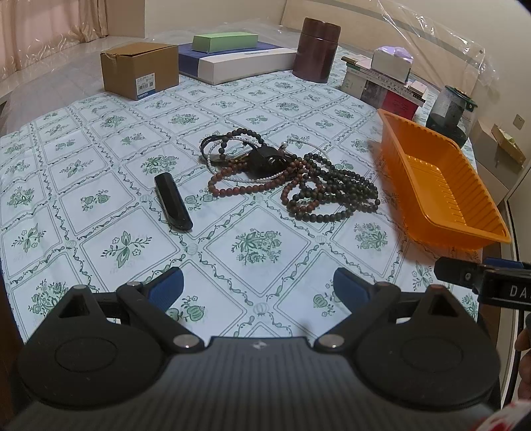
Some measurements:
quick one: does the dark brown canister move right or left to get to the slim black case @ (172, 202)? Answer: left
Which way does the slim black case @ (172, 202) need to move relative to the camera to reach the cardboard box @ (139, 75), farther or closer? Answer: farther
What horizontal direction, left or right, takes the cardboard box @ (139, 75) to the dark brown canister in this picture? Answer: right
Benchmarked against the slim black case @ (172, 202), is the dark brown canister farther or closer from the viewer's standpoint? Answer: farther
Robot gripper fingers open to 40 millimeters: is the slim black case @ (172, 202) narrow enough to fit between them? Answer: yes
